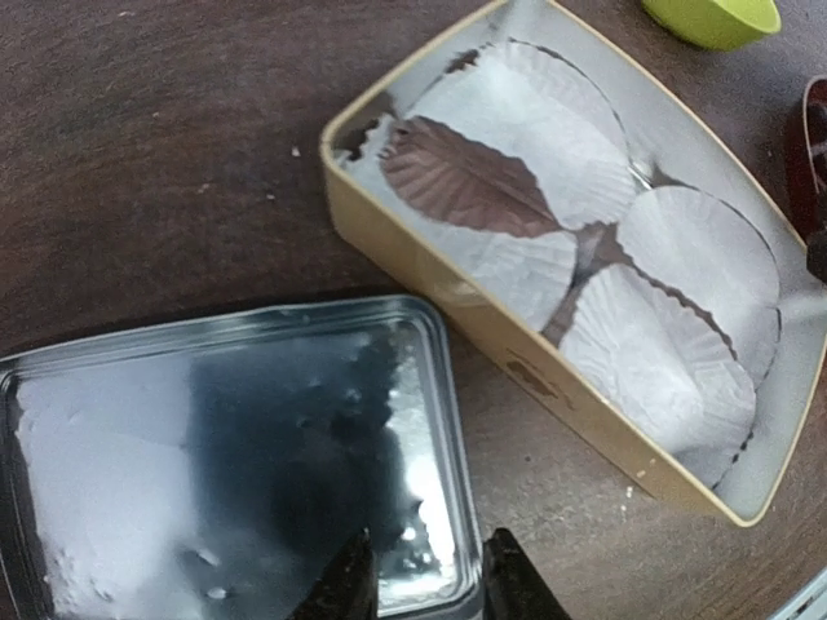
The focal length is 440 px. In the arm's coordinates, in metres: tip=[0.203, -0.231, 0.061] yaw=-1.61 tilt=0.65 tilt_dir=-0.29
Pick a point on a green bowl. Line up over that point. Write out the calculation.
Green bowl: pixel (713, 25)
Where the gripper would land: (403, 504)
Offset right in the image ≈ 0.166 m
Offset up in the image ≈ 0.234 m
Image right, in the arm's axes = (cos(yaw), sin(yaw)) = (cos(-1.61), sin(-1.61)) = (-0.039, -0.999)
Image up, in the arm's axes = (-sin(yaw), cos(yaw)) = (0.999, -0.039)
Move = offset right * image right + offset up * image up = 0.166 * (-0.039, -0.999) + 0.234 * (0.999, -0.039) = (0.227, -0.175) m
New position = tip + move = (0.203, -0.231) + (0.227, -0.175) = (0.430, -0.406) m
Distance to move = sqrt(0.227^2 + (-0.175)^2) = 0.287 m
Lined up already (within 0.02 m)? 0.287 >= 0.02, so no
